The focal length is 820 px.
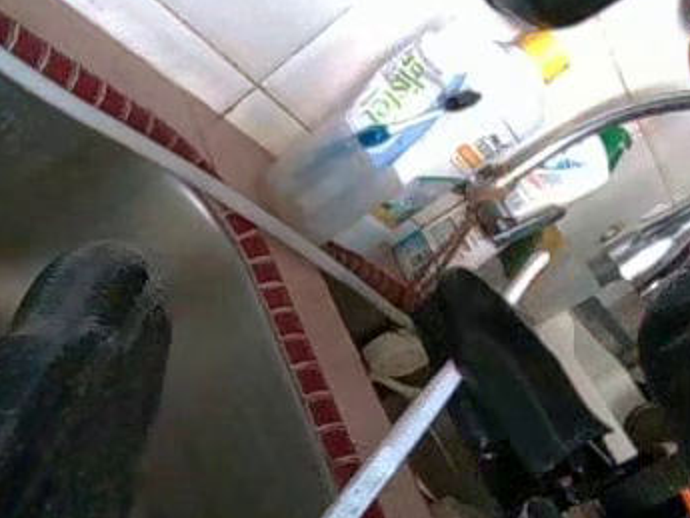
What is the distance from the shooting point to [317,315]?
1.674 feet

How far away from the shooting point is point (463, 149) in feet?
1.963

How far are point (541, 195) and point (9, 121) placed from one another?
47.1cm

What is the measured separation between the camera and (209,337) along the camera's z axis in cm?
47.3

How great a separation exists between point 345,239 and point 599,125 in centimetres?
26.2

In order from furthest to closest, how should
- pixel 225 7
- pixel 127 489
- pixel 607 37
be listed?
1. pixel 607 37
2. pixel 225 7
3. pixel 127 489

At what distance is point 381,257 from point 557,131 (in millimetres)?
200

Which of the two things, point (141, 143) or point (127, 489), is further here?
point (141, 143)

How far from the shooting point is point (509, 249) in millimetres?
761

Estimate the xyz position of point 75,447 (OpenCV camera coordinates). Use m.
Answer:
(-0.023, 0.016, 0.069)

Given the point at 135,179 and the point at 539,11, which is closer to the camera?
the point at 135,179

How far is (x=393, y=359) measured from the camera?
2.527 feet

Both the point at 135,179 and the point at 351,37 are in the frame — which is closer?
the point at 135,179

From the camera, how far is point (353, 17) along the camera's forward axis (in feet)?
1.829

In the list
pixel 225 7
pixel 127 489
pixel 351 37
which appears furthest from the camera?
pixel 351 37

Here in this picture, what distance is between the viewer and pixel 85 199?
17.93 inches

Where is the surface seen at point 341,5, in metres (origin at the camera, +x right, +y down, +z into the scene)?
(-0.003, -0.172, 0.544)

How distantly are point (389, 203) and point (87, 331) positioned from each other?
21.21 inches

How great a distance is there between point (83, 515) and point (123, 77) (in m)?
0.429

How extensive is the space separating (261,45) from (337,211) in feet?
0.405

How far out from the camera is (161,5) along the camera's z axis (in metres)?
0.486

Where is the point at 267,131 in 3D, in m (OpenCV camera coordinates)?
(-0.058, -0.095, 0.603)

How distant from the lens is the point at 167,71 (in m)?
0.525
